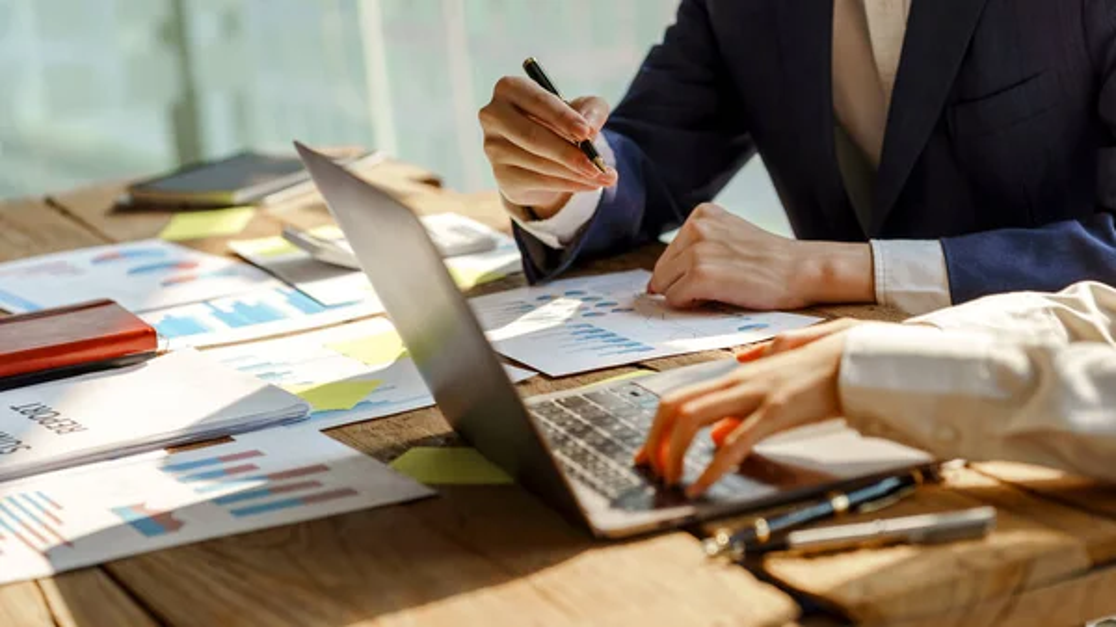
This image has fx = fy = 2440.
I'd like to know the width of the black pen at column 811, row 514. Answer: 1 centimetre wide.
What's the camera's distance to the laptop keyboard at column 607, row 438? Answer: Around 138 centimetres.
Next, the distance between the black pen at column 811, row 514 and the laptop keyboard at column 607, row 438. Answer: Just about 16 centimetres.
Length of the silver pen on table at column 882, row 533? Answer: Best guess, 13 centimetres.
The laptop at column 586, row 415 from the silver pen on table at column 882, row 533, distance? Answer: I get 25 centimetres.
